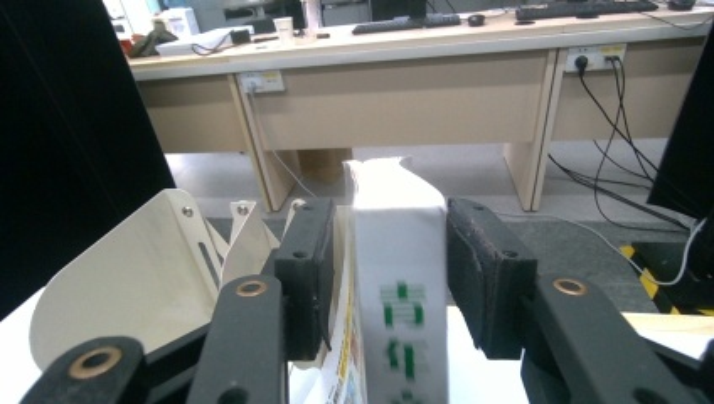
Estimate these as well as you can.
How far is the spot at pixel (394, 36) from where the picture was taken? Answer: 1.36 metres.
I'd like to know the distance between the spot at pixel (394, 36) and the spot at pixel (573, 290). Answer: 1.45 metres.
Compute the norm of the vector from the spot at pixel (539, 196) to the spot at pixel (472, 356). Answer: 1.40 metres.
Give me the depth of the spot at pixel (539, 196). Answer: 1.55 metres.
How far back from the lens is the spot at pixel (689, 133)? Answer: 1.04 metres.
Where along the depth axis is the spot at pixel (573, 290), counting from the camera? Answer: 0.07 metres.
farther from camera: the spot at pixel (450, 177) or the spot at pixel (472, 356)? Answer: The spot at pixel (450, 177).
